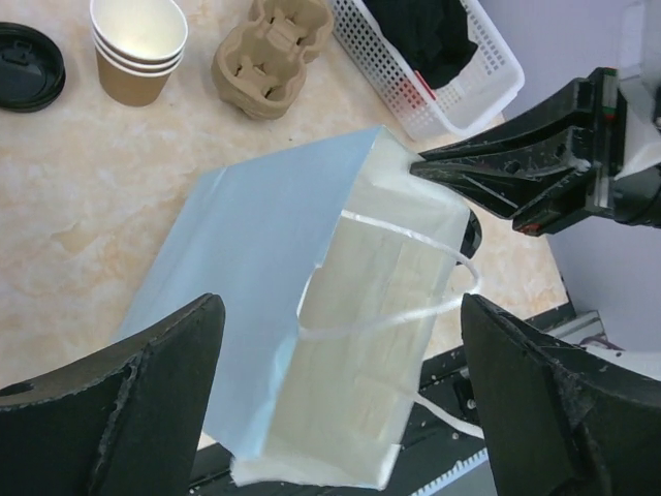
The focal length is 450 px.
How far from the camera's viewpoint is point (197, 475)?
0.46 metres

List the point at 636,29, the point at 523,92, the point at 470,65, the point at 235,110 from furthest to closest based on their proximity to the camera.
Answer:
the point at 523,92 → the point at 470,65 → the point at 235,110 → the point at 636,29

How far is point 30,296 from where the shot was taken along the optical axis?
1.423 ft

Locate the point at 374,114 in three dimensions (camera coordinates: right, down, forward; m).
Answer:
(0.071, -0.215, 0.718)

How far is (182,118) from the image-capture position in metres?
0.56

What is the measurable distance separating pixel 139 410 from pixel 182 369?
0.02 m

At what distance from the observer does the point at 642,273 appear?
78.3 centimetres

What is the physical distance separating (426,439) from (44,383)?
596 millimetres

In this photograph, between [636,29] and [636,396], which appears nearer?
[636,396]

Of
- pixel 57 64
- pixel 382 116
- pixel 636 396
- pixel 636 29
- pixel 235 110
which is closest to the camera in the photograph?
pixel 636 396

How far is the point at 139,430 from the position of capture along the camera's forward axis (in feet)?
0.29

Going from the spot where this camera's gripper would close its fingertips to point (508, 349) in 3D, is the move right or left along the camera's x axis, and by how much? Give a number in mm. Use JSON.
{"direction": "right", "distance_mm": 39}

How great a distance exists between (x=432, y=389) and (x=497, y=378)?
553 mm

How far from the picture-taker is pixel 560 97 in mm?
243

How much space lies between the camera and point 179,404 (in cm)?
10.9

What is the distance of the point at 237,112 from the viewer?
59.8 cm

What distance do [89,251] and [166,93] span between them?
219 mm

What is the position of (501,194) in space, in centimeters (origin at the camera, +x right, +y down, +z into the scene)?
(11.5, -3.6, 29.6)

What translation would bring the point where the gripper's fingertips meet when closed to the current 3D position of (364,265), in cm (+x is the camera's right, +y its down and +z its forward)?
(2.0, -0.7, 16.4)

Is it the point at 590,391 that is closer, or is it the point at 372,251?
the point at 590,391

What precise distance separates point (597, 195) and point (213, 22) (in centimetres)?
56.8

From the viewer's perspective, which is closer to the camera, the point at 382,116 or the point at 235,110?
the point at 235,110

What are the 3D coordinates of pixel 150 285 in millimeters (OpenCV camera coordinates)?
(-180, 38, 450)

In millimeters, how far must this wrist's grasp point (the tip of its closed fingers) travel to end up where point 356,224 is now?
169

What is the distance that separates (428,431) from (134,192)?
0.48 m

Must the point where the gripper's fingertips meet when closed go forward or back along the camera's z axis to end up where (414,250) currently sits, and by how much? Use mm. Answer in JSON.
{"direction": "forward", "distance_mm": 166}

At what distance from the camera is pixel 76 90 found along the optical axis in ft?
1.66
